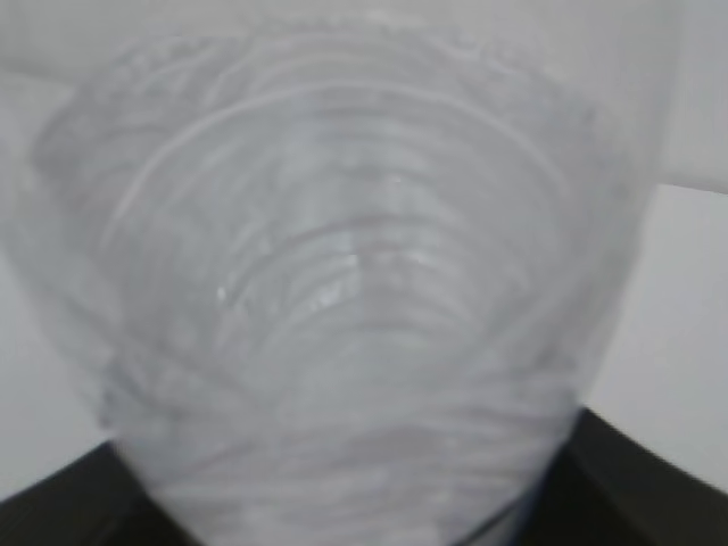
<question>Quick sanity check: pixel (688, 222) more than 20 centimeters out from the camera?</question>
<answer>yes</answer>
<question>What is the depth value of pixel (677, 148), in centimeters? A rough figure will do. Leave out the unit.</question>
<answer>41</answer>
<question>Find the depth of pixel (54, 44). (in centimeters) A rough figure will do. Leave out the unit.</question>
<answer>46</answer>
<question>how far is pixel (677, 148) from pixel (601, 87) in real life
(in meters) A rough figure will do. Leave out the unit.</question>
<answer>0.08</answer>
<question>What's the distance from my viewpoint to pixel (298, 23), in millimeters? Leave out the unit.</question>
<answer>400</answer>
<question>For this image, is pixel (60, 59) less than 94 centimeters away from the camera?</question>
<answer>yes</answer>
